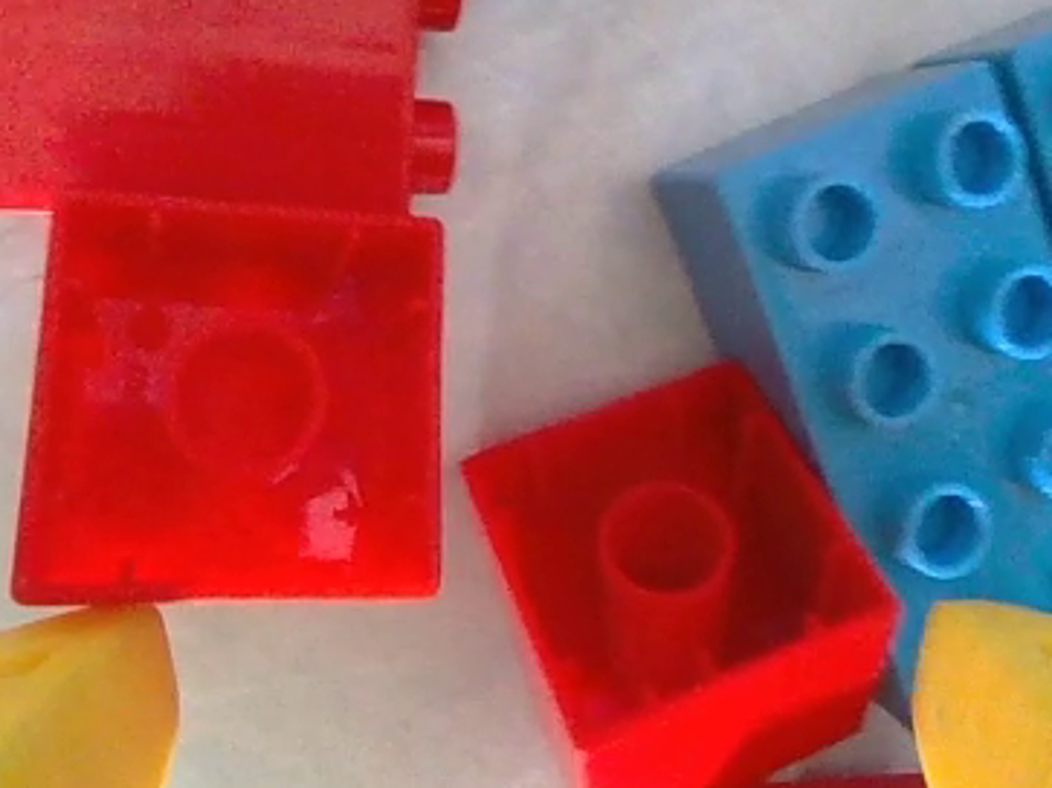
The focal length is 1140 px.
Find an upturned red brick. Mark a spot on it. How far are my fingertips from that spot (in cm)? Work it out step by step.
Where the fingertips would meet: pixel (546, 663), depth ~ 9.3 cm
Upturned red brick: pixel (670, 592), depth ~ 11.0 cm
Ahead = object depth - fingertip depth = 11.0 - 9.3 = 1.7 cm
Right of the fingertips ~ 1.2 cm
Down from the fingertips ~ 0.0 cm
Total distance = sqrt(ahead**2 + right**2 + down**2) = sqrt(1.7**2 + 1.2**2 + 0.0**2) = 2.1 cm
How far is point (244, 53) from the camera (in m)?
0.099
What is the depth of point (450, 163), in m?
0.107
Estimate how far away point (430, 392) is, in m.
0.090
